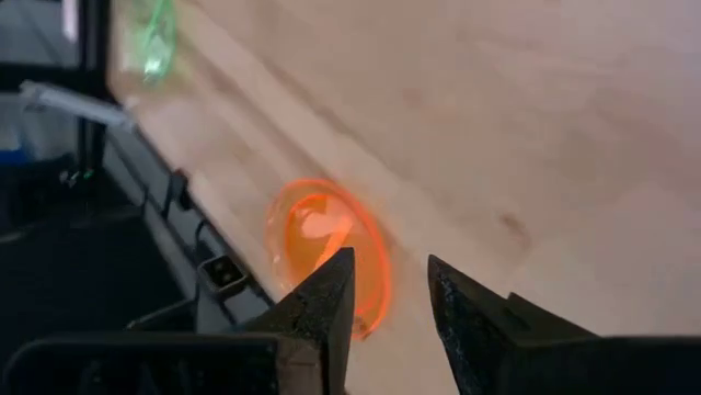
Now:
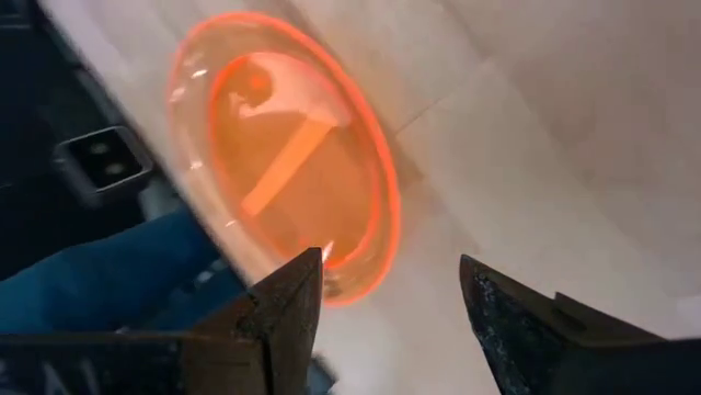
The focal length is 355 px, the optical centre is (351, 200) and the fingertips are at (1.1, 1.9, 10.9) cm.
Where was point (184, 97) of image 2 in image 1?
[272, 224]
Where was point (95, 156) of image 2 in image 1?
[217, 270]
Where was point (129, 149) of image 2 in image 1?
[235, 264]
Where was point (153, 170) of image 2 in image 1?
[248, 277]
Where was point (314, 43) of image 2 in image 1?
[336, 187]
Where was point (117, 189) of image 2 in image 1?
[229, 289]
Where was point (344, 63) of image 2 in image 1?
[351, 194]
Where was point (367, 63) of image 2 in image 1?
[362, 192]
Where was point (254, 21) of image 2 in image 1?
[307, 182]
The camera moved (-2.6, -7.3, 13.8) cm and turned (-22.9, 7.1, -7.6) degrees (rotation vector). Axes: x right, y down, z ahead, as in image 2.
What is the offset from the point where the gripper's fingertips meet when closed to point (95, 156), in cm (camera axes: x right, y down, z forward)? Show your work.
Match in image 1: (217, 270)
Lens distortion: small
Without the rotation = (217, 270) rotated by (22.9, -7.1, 7.6) degrees = (163, 103)
Disparity in x = 163 - 95 = 68 px
Pixels from centre = 163 - 351 = -188 px
Depth = (focal length · move right - pixels from centre · move ahead) / disparity = (355 · (-2.6) - (-188) · 13.8) / 68 = (-923 - (-2594.4)) / 68 = 1671.4 / 68 = 24.6 cm
Right of the camera ≈ -18.0 cm
Down from the camera ≈ -3.1 cm
From the fingertips = (right, down, depth) - fingertips = (-18.0, -3.1, 24.6) - (1.1, 1.9, 10.9) = (-19.1, -5.0, 13.7) cm
Between the fingers? no
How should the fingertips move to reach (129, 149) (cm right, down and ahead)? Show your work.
Match in image 1: (235, 264)
Lens distortion: small
Without the rotation = (235, 264) rotated by (22.9, -7.1, 7.6) degrees = (183, 100)
Disparity in x = 183 - 129 = 54 px
Pixels from centre = 183 - 351 = -168 px
Depth = (focal length · move right - pixels from centre · move ahead) / disparity = (355 · (-2.6) - (-168) · 13.8) / 54 = (-923 - (-2318.4)) / 54 = 1395.4 / 54 = 25.8 cm
Right of the camera ≈ -16.3 cm
Down from the camera ≈ -3.7 cm
From the fingertips = (right, down, depth) - fingertips = (-16.3, -3.7, 25.8) - (1.1, 1.9, 10.9) = (-17.4, -5.6, 14.9) cm
Between the fingers? no
